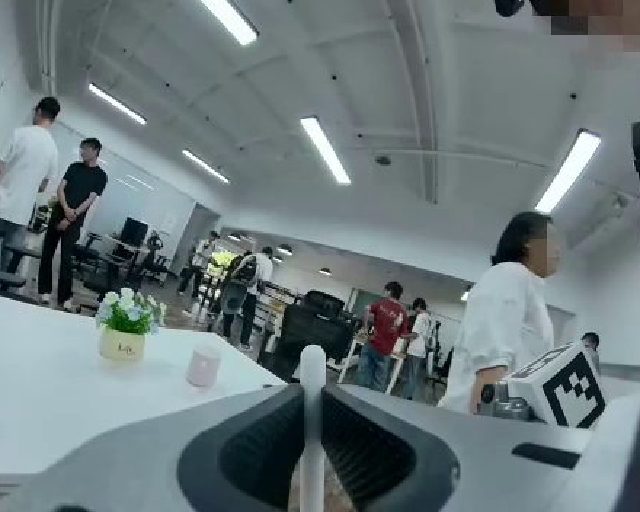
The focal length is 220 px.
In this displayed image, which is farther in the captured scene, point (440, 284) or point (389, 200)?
point (440, 284)

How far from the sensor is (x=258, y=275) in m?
2.791

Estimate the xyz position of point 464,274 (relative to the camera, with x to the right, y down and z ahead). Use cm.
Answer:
(237.6, 25.8, 325.4)

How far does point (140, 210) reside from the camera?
420.0 cm

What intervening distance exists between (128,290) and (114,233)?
16.331ft

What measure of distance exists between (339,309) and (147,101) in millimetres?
5660

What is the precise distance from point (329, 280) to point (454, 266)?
9.592 feet

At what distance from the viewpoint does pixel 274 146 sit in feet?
14.838

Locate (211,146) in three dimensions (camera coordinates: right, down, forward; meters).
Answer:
(-2.681, -2.821, 4.948)

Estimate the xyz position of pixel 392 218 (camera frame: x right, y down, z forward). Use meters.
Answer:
(1.347, -0.707, 4.036)

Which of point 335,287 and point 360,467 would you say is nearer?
point 360,467

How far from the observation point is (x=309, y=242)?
4665 millimetres

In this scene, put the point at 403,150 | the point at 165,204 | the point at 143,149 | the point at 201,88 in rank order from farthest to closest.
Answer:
the point at 165,204
the point at 143,149
the point at 201,88
the point at 403,150

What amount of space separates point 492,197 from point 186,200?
667.9 cm

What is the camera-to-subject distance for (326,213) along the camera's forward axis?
4656 mm

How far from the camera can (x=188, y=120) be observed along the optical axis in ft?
13.211

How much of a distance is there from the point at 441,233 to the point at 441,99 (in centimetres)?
222.6

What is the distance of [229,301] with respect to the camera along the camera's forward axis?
2600 millimetres

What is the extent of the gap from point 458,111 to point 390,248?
7.841ft

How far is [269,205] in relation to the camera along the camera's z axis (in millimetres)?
5403

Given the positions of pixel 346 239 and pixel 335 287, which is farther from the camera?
pixel 335 287

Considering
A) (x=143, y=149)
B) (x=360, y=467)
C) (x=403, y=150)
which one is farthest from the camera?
(x=143, y=149)

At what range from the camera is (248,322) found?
2853 millimetres
